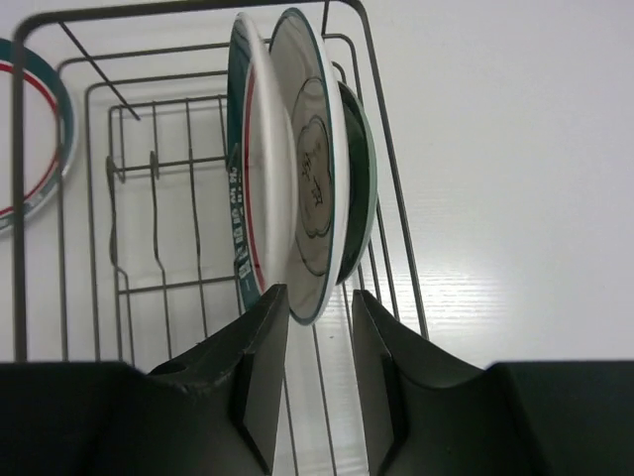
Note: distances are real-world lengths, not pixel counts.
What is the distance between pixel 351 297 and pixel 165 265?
0.171 meters

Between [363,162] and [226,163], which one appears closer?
[363,162]

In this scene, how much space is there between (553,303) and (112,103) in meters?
0.468

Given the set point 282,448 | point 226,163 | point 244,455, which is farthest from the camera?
point 226,163

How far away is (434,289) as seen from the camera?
36.4 cm

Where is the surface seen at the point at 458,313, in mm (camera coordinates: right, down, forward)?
(124, 66, 361)

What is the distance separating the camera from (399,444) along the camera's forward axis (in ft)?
0.201

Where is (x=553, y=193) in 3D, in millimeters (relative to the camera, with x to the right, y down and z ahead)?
(231, -49, 389)

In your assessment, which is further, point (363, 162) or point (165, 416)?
point (363, 162)

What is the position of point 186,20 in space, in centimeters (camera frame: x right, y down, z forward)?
(-14.3, -23.1, 40.1)

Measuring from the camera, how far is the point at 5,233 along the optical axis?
0.347m

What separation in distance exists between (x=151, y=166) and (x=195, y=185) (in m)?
0.046

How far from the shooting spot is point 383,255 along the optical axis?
0.365m

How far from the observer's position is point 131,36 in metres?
0.394

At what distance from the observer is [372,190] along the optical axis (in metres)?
0.233

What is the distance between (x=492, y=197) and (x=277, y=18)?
289mm

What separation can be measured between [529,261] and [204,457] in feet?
1.257

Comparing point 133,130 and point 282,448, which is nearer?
point 282,448

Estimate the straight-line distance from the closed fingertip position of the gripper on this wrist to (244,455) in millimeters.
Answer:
79

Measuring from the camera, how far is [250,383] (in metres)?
0.078

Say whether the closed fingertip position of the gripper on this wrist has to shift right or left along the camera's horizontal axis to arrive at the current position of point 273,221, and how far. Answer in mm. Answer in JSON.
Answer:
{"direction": "left", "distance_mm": 20}

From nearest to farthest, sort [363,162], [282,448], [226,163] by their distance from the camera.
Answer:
[363,162]
[282,448]
[226,163]

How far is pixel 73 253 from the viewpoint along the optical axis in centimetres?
35.2

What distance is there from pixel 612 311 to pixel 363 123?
321 mm

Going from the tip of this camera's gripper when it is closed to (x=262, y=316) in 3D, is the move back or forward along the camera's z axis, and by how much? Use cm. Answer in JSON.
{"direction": "back", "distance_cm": 3.8}

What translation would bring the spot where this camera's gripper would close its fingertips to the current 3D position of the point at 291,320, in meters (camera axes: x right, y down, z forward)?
(-0.026, 0.048, 0.201)

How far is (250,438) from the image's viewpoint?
0.079m
